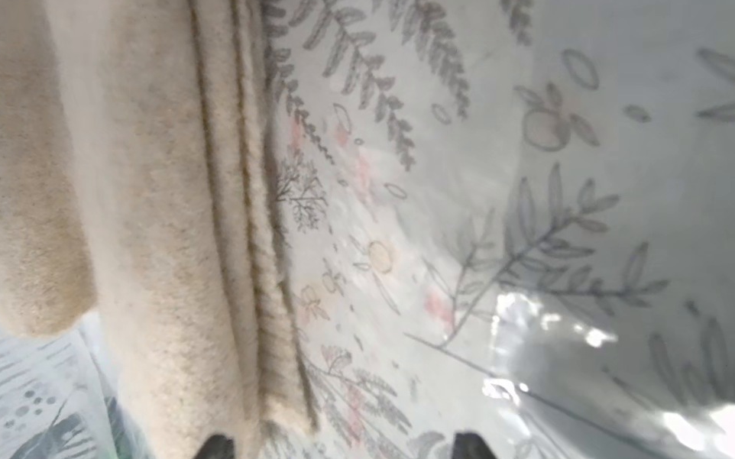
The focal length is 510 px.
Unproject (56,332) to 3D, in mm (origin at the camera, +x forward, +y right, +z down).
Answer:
(254, -155, 47)

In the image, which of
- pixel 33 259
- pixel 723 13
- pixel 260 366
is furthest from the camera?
pixel 33 259

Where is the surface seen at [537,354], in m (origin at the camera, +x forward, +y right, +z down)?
(0.102, 0.032, 0.022)

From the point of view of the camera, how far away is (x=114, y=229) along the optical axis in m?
0.157

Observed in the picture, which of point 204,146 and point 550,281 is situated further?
point 204,146

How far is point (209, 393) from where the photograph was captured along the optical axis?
0.561ft

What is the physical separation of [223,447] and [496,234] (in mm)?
61

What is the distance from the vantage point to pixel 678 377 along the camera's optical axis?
8.3 centimetres

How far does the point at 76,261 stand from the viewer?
0.237m

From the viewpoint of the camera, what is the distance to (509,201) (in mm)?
96

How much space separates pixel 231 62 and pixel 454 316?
0.277 ft

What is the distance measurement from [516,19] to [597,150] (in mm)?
24

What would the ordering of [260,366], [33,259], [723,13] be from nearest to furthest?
[723,13]
[260,366]
[33,259]

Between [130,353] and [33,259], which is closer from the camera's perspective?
[130,353]

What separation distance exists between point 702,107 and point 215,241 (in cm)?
12.8

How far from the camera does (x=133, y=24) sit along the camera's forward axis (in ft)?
0.400

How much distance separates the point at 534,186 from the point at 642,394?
0.115ft

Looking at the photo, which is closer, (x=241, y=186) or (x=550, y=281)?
(x=550, y=281)

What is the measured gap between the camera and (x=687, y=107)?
70mm

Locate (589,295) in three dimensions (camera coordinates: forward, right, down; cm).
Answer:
(9.0, 3.7, 1.0)

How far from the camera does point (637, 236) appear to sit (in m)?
0.081

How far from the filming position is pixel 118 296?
0.170 meters

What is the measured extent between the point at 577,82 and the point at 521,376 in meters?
0.055
